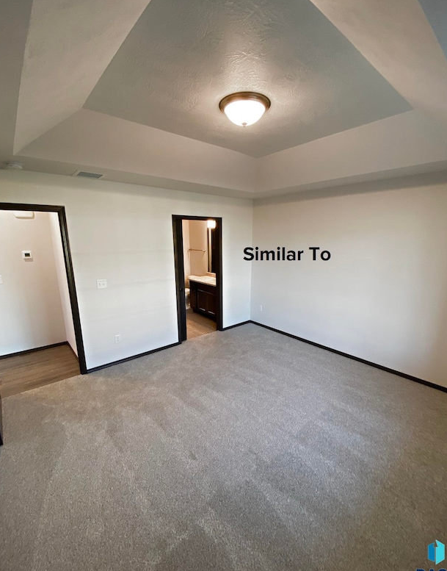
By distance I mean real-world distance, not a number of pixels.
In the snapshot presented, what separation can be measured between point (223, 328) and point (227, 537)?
10.7 feet

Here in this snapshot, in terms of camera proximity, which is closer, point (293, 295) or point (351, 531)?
point (351, 531)

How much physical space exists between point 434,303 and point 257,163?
276 centimetres

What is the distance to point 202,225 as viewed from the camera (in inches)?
227

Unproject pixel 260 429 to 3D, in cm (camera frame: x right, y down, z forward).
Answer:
(35, 135, 227)

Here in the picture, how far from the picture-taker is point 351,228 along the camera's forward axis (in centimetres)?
328

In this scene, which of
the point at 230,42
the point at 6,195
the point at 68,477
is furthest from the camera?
the point at 6,195

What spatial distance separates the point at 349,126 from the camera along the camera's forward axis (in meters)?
2.33

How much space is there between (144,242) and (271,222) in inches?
86.7

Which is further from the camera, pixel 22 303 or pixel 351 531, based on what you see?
pixel 22 303

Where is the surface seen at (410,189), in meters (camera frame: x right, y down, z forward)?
(2.12, -1.08, 2.72)

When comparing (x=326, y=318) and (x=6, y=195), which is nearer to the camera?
(x=6, y=195)

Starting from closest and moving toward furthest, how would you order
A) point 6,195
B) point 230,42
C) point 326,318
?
point 230,42 < point 6,195 < point 326,318

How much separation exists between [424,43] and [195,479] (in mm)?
2778

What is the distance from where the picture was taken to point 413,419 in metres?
2.35

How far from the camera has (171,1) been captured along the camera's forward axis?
1.12 m

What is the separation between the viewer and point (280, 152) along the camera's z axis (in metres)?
3.01

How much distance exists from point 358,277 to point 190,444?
2.86 m

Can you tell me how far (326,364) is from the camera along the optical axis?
3381 millimetres

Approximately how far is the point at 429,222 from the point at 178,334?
363 cm

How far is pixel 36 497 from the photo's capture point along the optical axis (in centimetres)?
169

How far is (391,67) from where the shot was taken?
135cm

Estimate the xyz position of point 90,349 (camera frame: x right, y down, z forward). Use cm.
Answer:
(-174, 84, 318)
